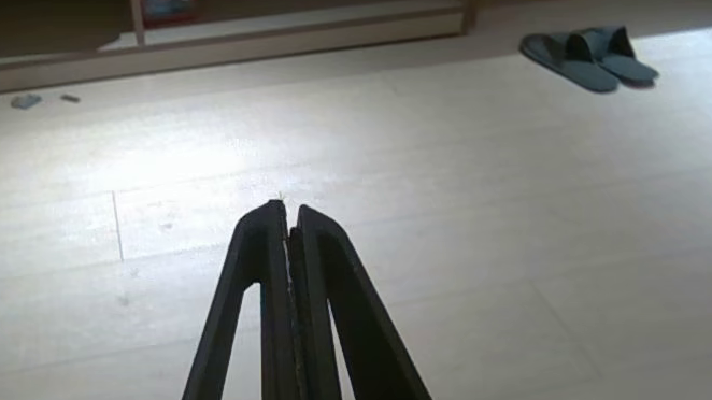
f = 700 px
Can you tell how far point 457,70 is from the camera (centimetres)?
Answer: Around 169.3 centimetres.
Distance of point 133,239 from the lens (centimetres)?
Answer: Around 112.1 centimetres.
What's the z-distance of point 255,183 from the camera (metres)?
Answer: Around 1.271 metres.
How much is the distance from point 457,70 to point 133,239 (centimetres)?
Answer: Around 89.5 centimetres.
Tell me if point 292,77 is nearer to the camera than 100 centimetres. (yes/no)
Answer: No.
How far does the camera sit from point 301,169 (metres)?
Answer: Around 1.322 metres.
